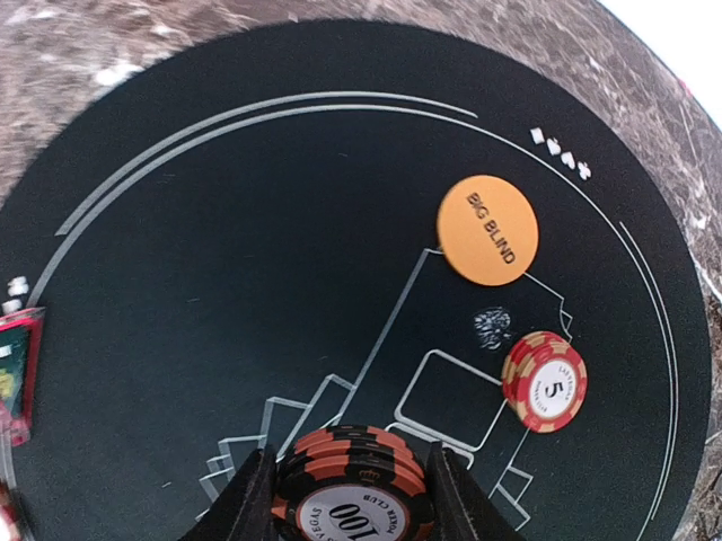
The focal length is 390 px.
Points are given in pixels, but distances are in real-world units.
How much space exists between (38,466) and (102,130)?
0.168 metres

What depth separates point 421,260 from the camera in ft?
0.524

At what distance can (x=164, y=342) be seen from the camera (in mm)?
145

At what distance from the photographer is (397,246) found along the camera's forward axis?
15.9 centimetres

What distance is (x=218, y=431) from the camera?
0.145m

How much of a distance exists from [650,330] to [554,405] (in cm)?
8.8

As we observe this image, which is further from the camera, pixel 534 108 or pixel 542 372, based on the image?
pixel 534 108

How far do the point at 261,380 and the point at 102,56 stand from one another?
7.13 inches

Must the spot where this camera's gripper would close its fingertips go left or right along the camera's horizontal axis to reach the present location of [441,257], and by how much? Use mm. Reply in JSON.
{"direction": "right", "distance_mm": 38}

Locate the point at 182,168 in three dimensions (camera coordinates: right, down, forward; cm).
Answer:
(-7.2, -4.4, 15.1)

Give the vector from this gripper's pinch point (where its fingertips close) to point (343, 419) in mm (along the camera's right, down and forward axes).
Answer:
(-3, 9, 58)

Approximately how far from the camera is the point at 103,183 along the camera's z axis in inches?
5.74

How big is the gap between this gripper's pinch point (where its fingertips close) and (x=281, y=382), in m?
0.063

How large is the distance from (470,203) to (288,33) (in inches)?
4.66

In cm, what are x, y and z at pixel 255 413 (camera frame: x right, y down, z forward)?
(-3.9, 5.8, 14.8)

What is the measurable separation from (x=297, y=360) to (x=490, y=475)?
0.107 m

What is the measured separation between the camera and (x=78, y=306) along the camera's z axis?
14.1cm

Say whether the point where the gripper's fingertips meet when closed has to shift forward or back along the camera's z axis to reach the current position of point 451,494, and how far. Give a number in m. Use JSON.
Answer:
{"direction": "back", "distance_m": 0.024}

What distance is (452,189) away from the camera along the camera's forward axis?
16.0cm

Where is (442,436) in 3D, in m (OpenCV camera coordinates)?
(0.040, 0.073, 0.156)

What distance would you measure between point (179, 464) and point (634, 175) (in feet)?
0.916

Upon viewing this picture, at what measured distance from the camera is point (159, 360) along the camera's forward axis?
0.144 meters

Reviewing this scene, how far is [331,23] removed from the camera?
0.536ft
